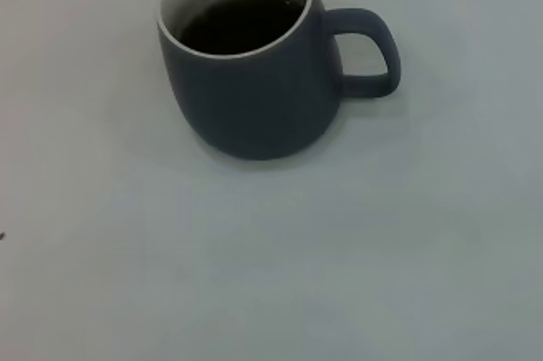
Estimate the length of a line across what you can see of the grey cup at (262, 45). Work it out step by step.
Actual size ~ 9.9 cm
Edge pixels: (178, 100), (324, 6)
Apparent size = sqrt((324 - 178)**2 + (100 - 6)**2) = 174 px
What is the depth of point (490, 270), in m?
0.537
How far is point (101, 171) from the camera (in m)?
0.578
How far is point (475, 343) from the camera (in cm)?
51.5
